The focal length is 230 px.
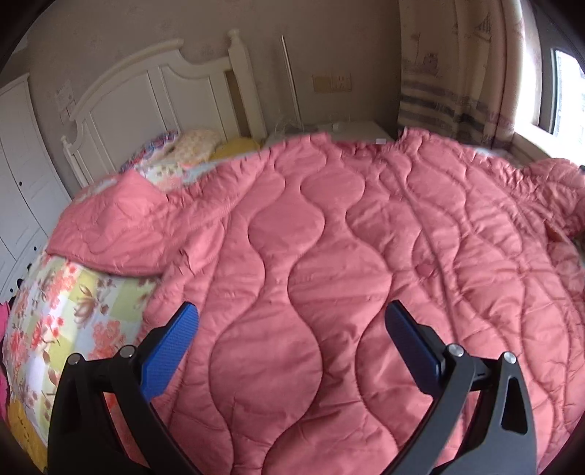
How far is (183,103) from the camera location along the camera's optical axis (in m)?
0.88

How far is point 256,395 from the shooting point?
11.8 centimetres

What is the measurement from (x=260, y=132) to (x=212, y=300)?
1.01 meters

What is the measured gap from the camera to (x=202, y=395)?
0.396ft

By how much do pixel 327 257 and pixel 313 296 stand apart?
4.0 cm

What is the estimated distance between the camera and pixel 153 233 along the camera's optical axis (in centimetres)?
24.7

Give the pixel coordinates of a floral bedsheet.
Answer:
[66,314]

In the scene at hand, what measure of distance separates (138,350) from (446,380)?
11.1 centimetres

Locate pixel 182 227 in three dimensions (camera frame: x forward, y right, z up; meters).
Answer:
(0.246, -0.129, 0.015)

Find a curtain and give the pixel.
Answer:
(453,73)

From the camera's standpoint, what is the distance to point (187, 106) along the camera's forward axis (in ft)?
2.92

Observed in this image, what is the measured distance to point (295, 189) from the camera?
0.28m

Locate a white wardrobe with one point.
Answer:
[18,164]

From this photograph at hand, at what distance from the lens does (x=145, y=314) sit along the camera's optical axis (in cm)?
17.2

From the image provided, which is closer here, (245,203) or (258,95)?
(245,203)

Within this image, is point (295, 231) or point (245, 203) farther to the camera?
point (245, 203)

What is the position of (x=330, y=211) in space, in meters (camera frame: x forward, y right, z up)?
(0.236, 0.042, 0.031)

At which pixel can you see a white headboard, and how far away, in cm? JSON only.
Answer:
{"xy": [154, 95], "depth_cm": 82.3}

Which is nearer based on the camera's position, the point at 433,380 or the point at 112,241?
the point at 433,380

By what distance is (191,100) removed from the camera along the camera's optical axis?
2.864ft

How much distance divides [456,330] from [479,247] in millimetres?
96

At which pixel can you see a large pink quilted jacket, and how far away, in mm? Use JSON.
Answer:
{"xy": [329, 256], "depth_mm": 192}
